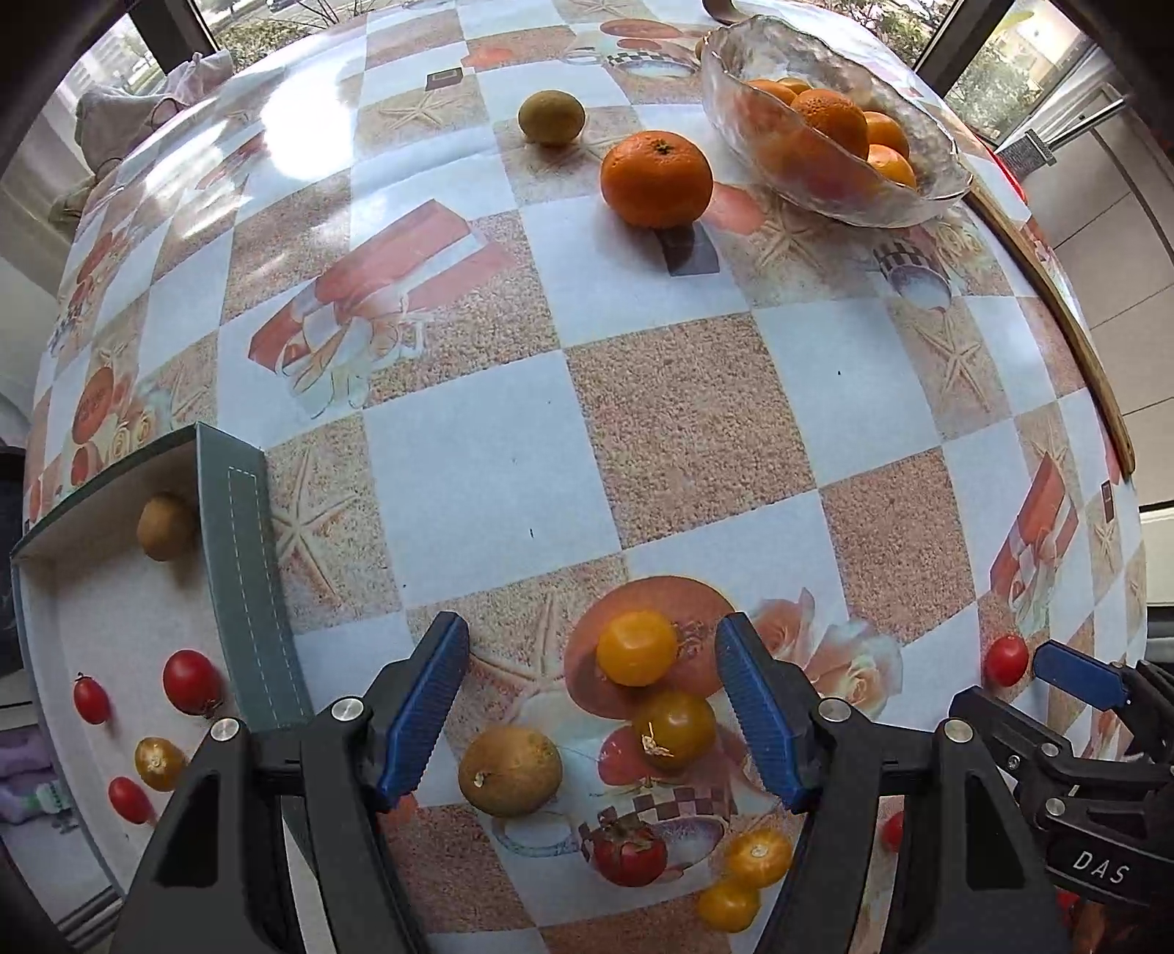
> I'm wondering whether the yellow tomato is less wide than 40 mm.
Yes
